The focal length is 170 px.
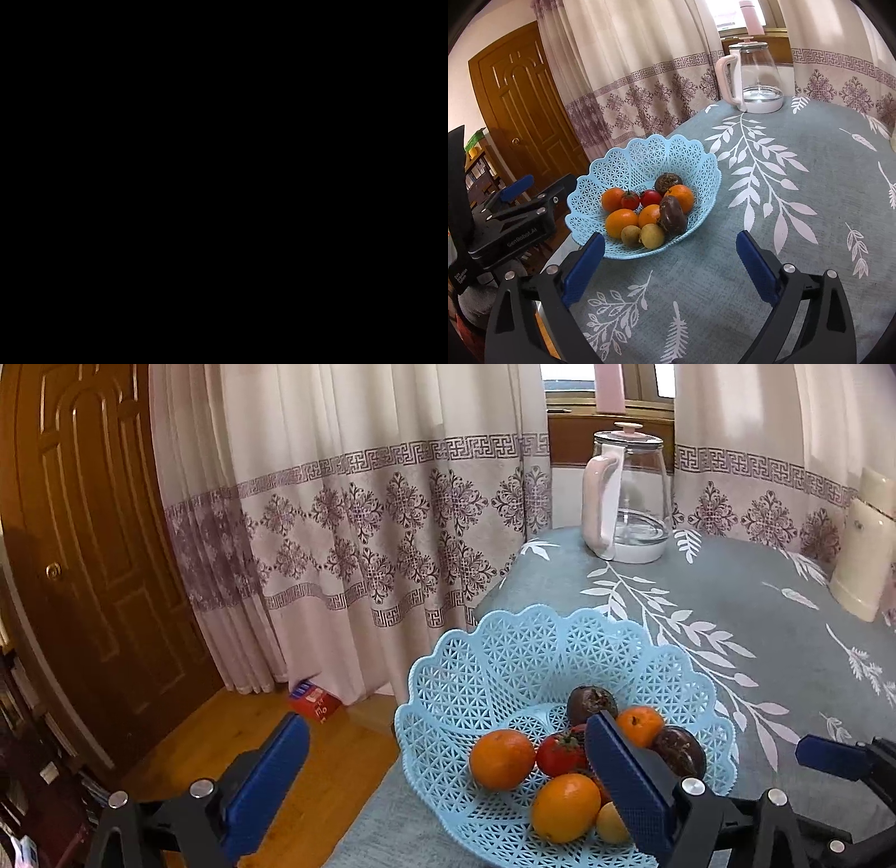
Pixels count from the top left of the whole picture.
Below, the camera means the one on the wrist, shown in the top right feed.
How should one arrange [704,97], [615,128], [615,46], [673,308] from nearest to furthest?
[673,308]
[704,97]
[615,46]
[615,128]

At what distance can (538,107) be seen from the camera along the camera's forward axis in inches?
45.15

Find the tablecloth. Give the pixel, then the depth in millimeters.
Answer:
(798,196), 183 millimeters

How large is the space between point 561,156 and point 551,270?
1.784 meters

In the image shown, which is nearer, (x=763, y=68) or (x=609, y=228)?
(x=609, y=228)

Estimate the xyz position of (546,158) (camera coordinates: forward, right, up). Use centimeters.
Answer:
(135.7, -121.3, 26.4)

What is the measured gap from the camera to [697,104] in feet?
2.219

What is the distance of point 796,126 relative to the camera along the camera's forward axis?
28.5 centimetres

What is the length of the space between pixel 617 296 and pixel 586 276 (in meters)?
0.112

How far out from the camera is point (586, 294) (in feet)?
0.540

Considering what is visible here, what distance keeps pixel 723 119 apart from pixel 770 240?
12.45 inches

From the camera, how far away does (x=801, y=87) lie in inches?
14.31

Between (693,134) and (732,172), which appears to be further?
(693,134)

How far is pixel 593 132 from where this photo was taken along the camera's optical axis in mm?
1312

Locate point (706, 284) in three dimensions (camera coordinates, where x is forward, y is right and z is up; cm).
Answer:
(14.8, 3.5, -9.9)

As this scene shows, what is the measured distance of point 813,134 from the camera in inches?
9.79

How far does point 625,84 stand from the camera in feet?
2.851

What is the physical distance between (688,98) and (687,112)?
0.083m
